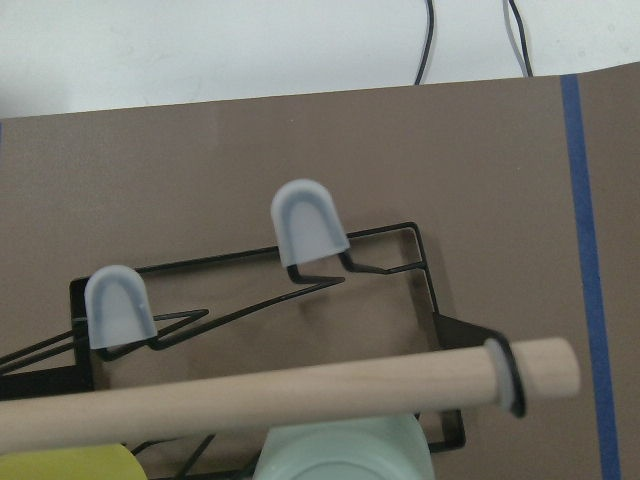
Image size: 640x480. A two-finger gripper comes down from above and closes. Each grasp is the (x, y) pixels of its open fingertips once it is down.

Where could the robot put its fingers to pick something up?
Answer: [[421, 352], [446, 273]]

